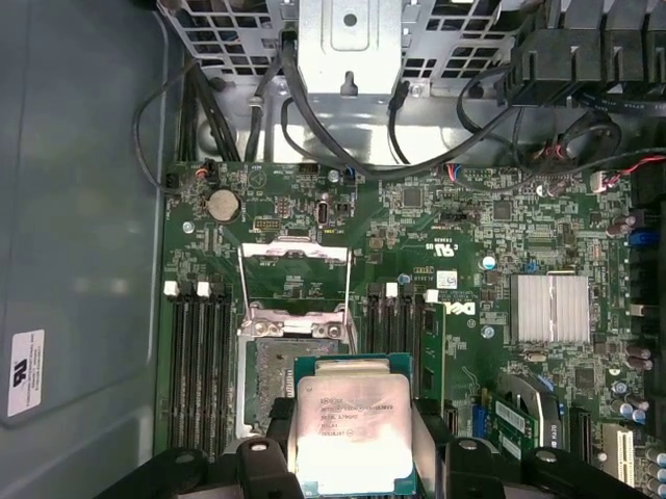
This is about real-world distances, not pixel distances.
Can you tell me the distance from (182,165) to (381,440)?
0.212 metres

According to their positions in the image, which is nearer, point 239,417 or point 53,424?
point 53,424

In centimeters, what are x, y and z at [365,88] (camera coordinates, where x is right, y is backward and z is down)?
(1.6, -19.1, -7.7)

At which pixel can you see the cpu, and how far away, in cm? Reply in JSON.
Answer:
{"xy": [351, 425], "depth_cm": 15.2}

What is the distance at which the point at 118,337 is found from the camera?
0.222m

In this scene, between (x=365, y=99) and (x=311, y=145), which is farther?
(x=311, y=145)

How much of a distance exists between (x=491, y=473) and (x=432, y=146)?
228 millimetres

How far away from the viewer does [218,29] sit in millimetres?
231

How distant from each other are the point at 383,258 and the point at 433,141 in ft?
0.295

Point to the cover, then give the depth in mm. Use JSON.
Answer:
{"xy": [295, 246], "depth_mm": 264}

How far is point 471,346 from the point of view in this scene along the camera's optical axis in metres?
0.261

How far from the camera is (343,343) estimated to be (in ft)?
0.853

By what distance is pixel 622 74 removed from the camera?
7.66 inches

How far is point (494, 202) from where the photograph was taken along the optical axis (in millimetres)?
267

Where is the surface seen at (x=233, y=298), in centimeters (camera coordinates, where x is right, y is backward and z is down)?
(-6.2, -26.6, 2.9)

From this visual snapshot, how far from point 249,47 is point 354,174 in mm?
99

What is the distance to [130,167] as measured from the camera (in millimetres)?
231

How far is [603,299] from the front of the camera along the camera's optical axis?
0.261 m

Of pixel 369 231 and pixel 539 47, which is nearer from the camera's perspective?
pixel 539 47
